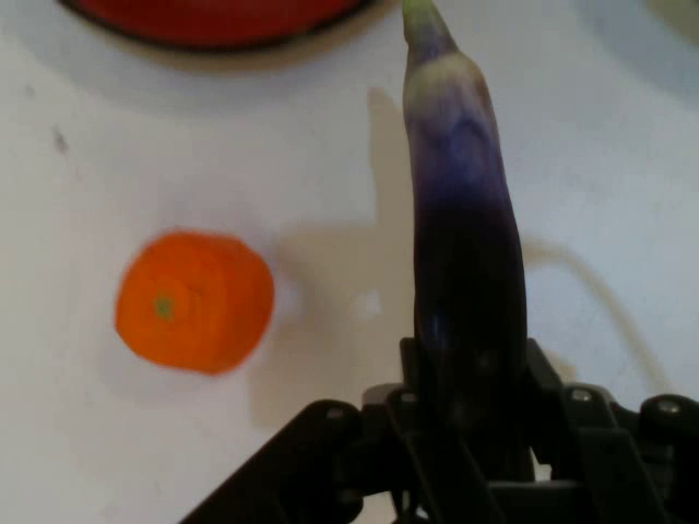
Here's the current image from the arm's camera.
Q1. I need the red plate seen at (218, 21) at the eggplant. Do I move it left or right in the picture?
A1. right

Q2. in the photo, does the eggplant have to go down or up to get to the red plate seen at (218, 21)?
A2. up

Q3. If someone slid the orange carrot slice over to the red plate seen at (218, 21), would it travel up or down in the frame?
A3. up

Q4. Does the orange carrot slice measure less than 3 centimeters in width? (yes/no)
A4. no

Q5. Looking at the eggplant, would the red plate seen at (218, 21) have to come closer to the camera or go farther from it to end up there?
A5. closer

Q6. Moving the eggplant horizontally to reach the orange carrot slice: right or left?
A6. left

